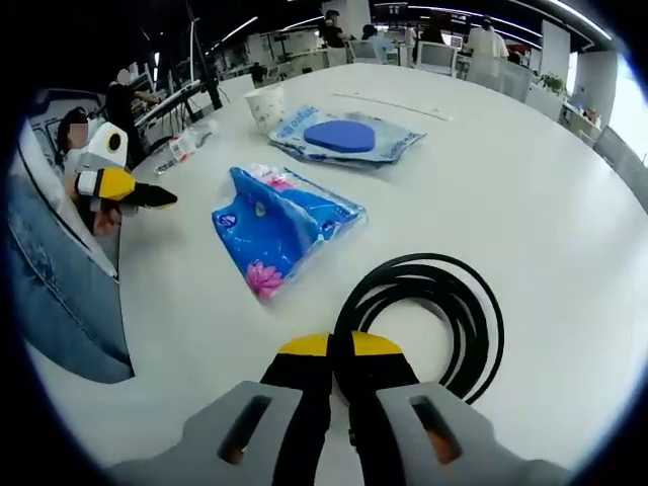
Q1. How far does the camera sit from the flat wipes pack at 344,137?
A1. 26.1 cm

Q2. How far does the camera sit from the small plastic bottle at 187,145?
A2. 34.2 cm

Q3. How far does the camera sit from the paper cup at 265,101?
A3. 27.9 cm

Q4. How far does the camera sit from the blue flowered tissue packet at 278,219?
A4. 17.2 cm

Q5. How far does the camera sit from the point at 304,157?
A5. 25.7 cm

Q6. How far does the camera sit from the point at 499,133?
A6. 28.2 cm

